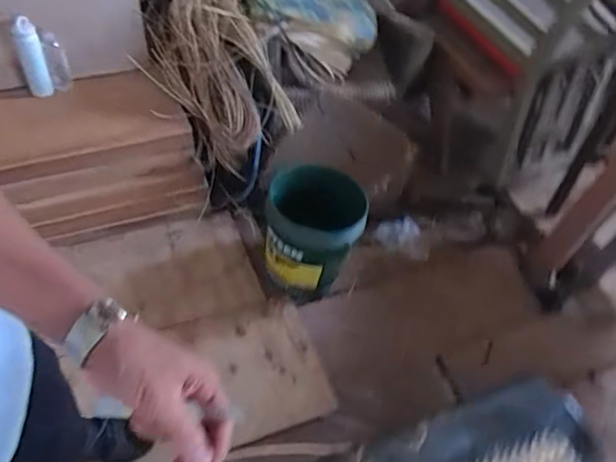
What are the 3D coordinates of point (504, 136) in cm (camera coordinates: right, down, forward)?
(76.8, -37.0, 209.6)

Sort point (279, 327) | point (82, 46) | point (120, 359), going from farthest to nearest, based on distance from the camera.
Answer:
point (82, 46)
point (279, 327)
point (120, 359)

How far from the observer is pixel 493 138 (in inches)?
84.04

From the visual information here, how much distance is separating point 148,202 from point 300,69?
0.641 meters

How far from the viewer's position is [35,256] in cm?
42.9

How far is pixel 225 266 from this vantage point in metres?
1.702

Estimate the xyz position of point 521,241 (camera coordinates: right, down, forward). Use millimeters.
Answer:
(801, 41, 2010)

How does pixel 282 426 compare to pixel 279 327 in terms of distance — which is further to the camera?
pixel 279 327

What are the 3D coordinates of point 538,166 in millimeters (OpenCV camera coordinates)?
(882, -245, 2055)

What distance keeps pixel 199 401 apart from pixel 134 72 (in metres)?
1.466

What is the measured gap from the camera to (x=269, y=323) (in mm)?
1557

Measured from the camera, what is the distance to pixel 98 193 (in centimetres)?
165.0

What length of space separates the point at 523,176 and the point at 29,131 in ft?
5.670

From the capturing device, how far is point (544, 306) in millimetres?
1697

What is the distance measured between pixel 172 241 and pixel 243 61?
60.2 cm

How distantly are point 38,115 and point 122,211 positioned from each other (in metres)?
0.375

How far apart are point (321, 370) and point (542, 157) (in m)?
1.235

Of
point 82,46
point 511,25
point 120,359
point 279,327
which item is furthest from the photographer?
point 82,46

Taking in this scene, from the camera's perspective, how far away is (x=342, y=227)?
146.2 centimetres

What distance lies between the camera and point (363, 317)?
63.20 inches

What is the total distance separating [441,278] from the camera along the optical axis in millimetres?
1597

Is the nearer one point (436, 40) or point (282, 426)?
point (282, 426)
